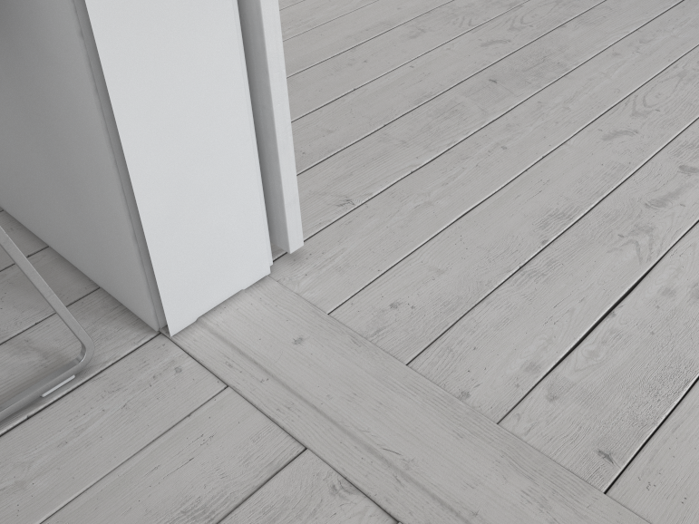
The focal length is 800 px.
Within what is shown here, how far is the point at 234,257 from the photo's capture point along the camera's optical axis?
1341 mm

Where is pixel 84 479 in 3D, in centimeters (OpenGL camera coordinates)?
(-36, -29, -111)

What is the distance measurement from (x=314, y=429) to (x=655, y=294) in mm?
621

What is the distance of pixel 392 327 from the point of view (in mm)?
1307

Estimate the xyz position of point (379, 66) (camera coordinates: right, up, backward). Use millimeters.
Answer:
(77, 501, -2042)

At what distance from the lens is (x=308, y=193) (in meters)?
1.61

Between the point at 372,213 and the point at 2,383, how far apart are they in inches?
27.5

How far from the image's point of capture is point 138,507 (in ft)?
3.52

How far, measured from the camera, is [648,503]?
1033 millimetres

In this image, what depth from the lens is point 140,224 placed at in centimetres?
120

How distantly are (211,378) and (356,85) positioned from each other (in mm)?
974

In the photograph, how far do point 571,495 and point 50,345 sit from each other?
83 cm

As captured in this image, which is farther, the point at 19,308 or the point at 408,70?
the point at 408,70

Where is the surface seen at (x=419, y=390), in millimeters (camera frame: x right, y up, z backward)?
(104, -190, -1199)

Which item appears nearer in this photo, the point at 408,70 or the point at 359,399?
the point at 359,399

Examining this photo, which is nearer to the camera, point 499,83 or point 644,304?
point 644,304

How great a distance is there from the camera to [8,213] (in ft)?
5.28

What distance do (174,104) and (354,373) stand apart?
18.6 inches

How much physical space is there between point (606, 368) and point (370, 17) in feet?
4.65

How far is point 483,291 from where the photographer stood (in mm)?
1363

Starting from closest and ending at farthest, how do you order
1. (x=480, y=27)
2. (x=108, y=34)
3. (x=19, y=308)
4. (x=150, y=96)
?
(x=108, y=34), (x=150, y=96), (x=19, y=308), (x=480, y=27)

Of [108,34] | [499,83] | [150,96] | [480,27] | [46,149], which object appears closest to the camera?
[108,34]

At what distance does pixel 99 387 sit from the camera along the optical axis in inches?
48.8
